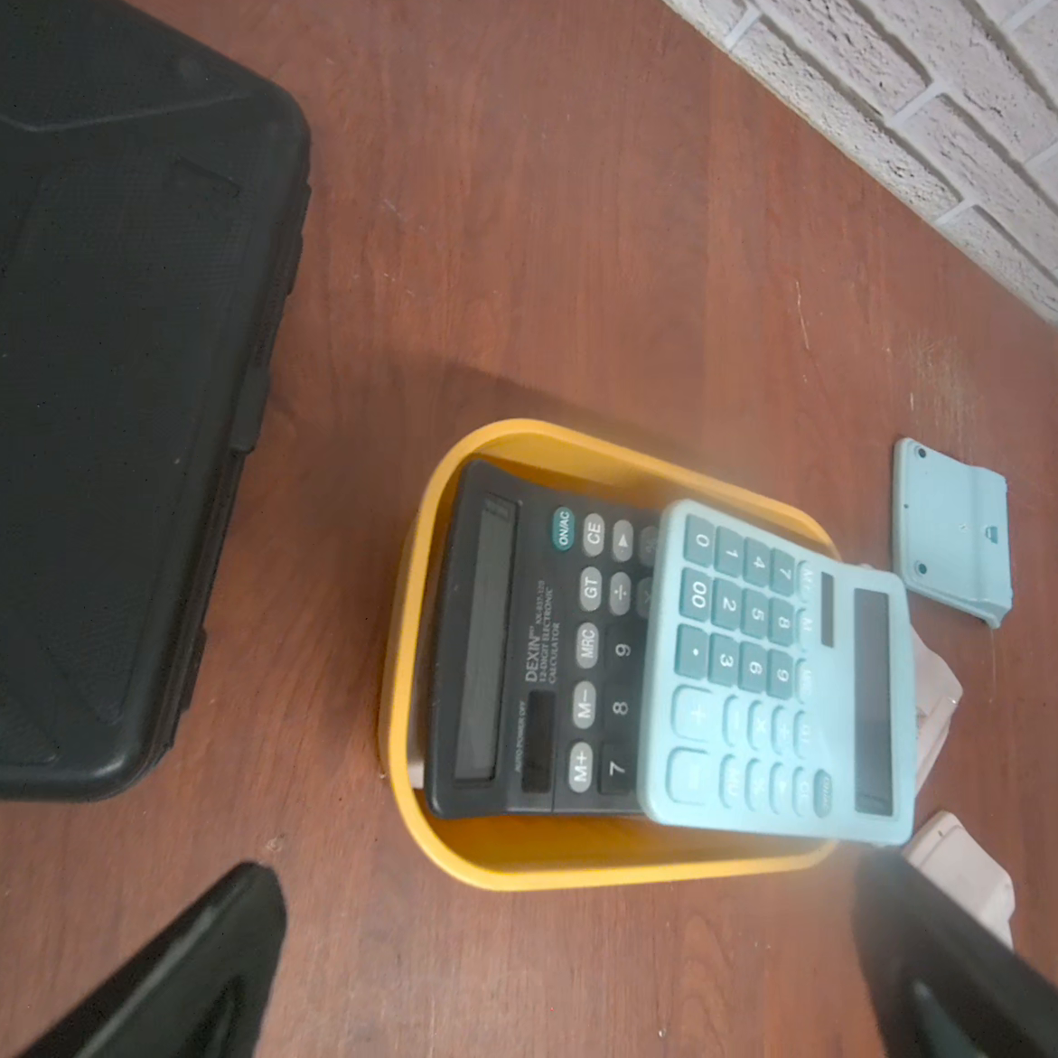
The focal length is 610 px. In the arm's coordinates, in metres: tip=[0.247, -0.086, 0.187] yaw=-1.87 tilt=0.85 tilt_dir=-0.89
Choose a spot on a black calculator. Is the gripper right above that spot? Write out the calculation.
Black calculator: pixel (547, 563)
Going straight down, the gripper lands at: (331, 752)
Gap right in the image ~ 0.064 m
Gap up in the image ~ 0.068 m
Image right, in the arm's axes = (cos(yaw), sin(yaw)) = (cos(-1.87), sin(-1.87)) = (-0.295, -0.956)
Image up, in the arm's axes = (-sin(yaw), cos(yaw)) = (0.956, -0.295)
Move = gap right * image right + gap up * image up = 0.064 * (-0.295, -0.956) + 0.068 * (0.956, -0.295) = (0.046, -0.081) m
Target = tip + move = (0.247, -0.086) + (0.046, -0.081) = (0.293, -0.167) m
Distance to move = sqrt(0.046**2 + (-0.081)**2) = 0.093 m
Lined up (within 0.02 m)? 0.093 >= 0.02, so no
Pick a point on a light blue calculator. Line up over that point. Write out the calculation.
Light blue calculator: pixel (781, 702)
Going straight down, the gripper lands at: (331, 752)
Gap right in the image ~ 0.163 m
Gap up in the image ~ 0.016 m
Image right, in the arm's axes = (cos(yaw), sin(yaw)) = (cos(-1.87), sin(-1.87)) = (-0.295, -0.956)
Image up, in the arm's axes = (-sin(yaw), cos(yaw)) = (0.956, -0.295)
Move = gap right * image right + gap up * image up = 0.163 * (-0.295, -0.956) + 0.016 * (0.956, -0.295) = (-0.033, -0.161) m
Target = tip + move = (0.247, -0.086) + (-0.033, -0.161) = (0.214, -0.247) m
Distance to move = sqrt((-0.033)**2 + (-0.161)**2) = 0.164 m
Lined up to begin with (within 0.02 m)? 0.164 >= 0.02, so no
